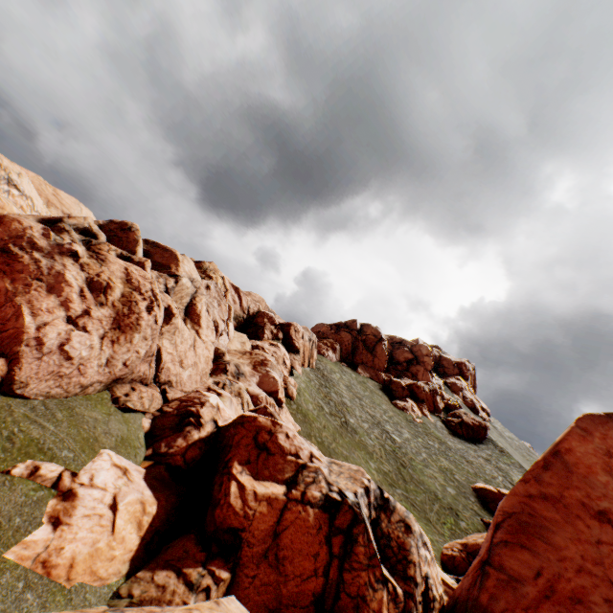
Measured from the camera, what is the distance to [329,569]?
10.5 metres

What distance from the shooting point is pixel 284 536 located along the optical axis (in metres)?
10.7

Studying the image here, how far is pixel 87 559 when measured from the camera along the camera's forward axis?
816cm

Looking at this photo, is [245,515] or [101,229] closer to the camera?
[245,515]

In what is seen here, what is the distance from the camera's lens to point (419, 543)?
512 inches

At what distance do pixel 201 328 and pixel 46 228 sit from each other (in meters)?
9.75

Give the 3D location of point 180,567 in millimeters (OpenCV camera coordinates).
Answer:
(-3804, 7884, 9258)

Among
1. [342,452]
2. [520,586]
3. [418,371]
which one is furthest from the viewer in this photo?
[418,371]

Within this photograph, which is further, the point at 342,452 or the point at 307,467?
the point at 342,452

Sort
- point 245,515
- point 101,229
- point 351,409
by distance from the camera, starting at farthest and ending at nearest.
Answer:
point 351,409 → point 101,229 → point 245,515

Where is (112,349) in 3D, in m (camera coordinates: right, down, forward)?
(-8.15, 1.79, 12.88)

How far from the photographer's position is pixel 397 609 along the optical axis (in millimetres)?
10758

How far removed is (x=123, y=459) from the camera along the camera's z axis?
10922 mm

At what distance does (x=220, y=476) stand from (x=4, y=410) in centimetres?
729

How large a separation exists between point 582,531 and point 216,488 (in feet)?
47.9

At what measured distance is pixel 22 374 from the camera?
10188 mm

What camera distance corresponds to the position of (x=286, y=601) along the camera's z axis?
9773 millimetres

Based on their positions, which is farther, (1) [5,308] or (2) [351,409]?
(2) [351,409]

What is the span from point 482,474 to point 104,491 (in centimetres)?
4718

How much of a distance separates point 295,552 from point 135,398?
8872mm

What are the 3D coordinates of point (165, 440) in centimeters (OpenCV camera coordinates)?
(-600, 568, 1302)

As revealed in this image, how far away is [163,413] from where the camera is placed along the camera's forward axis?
1459 centimetres

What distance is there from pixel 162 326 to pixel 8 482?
937 cm
